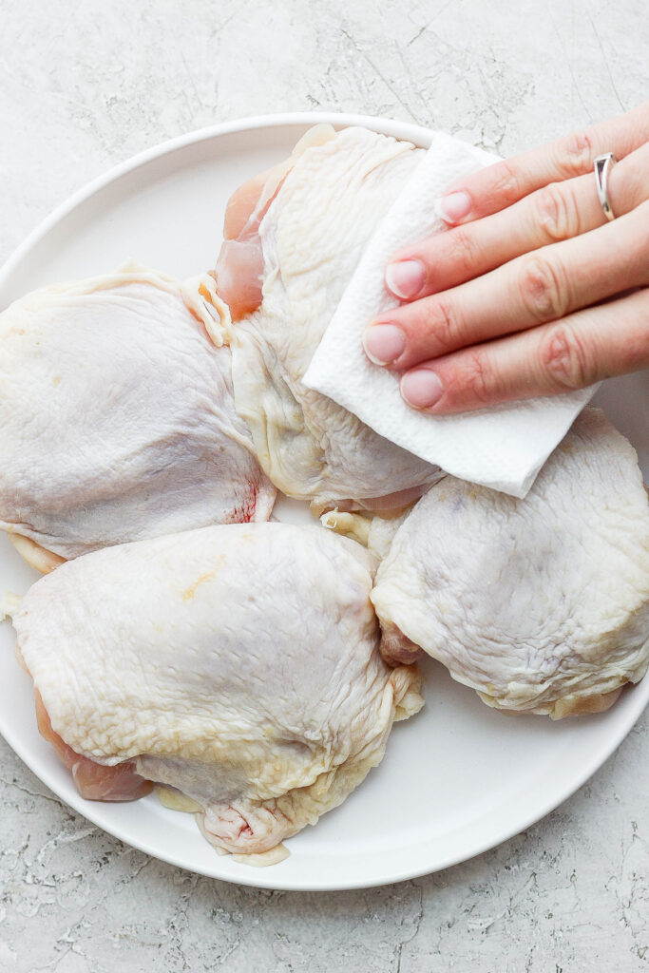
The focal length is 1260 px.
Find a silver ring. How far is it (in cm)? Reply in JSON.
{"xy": [603, 181], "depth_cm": 36.8}
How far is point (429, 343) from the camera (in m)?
0.372
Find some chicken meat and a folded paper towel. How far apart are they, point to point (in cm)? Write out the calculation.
Chicken meat: at (218, 675), depth: about 39.2 cm
Folded paper towel: at (376, 390), depth: about 37.7 cm
Offset in the image plane: about 10.0 cm
Depth offset = 39.2 - 37.7 = 1.5 cm
Distance = sqrt(offset in the image plane^2 + depth offset^2) = sqrt(10.0^2 + 1.5^2) = 10.1 cm
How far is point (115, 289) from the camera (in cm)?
40.4
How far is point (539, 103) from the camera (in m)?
0.459
